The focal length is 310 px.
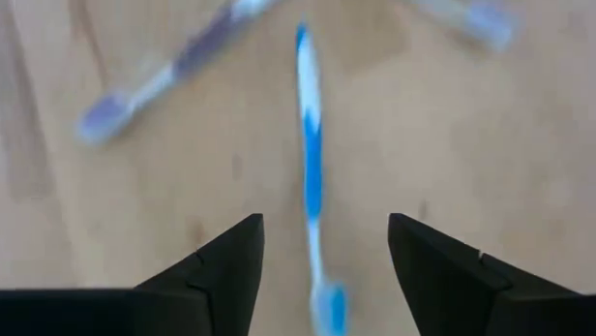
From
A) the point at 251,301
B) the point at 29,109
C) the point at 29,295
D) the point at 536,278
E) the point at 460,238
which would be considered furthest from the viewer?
the point at 29,109

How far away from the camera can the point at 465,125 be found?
0.188 metres

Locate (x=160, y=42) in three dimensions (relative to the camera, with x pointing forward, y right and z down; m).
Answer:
(0.204, -0.091, -0.083)

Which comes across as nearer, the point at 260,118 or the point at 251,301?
the point at 251,301

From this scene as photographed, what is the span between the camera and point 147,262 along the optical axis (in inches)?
7.03

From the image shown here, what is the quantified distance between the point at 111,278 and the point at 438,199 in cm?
19.5

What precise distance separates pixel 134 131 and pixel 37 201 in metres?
0.072

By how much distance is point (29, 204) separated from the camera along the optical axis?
0.612 ft

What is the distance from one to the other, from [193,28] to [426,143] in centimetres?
16.7

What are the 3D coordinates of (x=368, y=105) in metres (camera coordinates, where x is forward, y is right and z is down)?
(0.192, 0.043, -0.039)

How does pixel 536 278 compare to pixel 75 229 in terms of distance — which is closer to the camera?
pixel 536 278

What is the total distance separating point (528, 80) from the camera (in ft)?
0.631

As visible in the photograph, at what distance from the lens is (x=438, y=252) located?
7.4cm

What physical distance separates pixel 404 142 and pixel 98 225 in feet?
0.623

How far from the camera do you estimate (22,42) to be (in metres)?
0.207

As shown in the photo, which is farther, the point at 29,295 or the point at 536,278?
the point at 536,278

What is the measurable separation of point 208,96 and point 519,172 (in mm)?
193

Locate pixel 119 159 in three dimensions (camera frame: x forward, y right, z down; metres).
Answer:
(0.190, -0.110, -0.005)

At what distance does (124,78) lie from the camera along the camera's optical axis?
0.657 ft

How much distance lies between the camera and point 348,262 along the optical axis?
176 mm

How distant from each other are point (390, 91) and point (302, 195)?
84 millimetres

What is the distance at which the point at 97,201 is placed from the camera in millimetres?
186

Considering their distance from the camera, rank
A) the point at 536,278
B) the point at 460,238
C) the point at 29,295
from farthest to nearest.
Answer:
the point at 460,238 → the point at 536,278 → the point at 29,295
